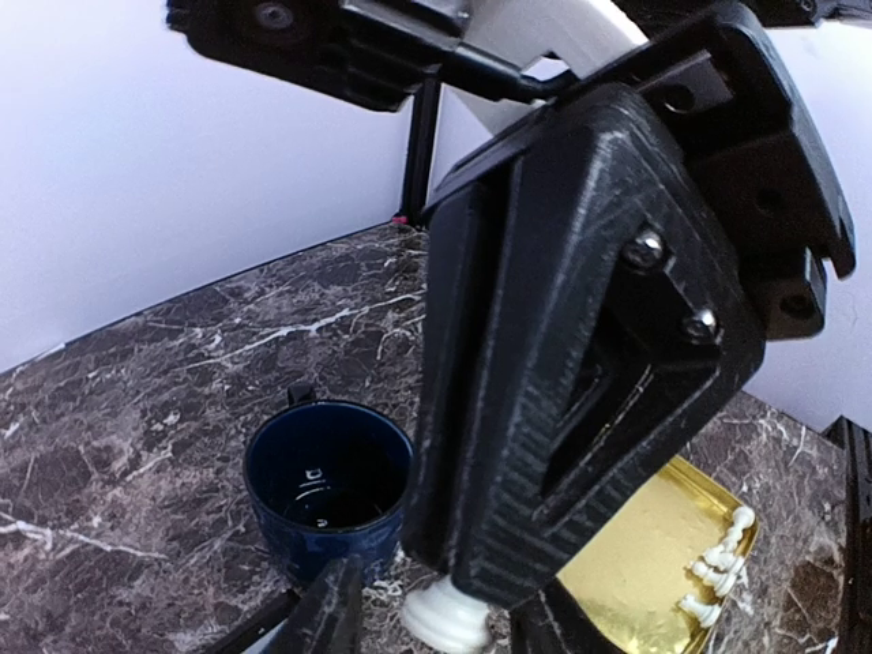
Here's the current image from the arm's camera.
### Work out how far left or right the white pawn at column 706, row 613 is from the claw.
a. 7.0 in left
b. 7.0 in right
b.

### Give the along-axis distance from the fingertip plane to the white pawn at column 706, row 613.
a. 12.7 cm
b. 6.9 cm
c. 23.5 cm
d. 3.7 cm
b.

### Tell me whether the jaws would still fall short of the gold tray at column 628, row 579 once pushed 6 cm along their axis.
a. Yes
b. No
a.

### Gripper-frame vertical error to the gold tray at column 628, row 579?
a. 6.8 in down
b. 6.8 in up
a.

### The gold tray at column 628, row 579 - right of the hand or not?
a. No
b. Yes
b.

